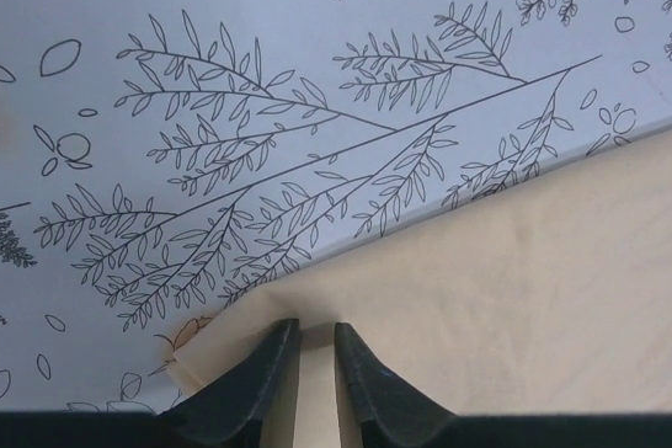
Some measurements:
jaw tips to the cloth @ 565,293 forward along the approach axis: 2 cm
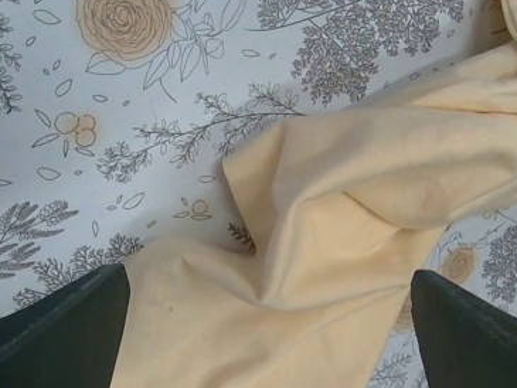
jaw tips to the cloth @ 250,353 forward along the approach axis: 4 cm
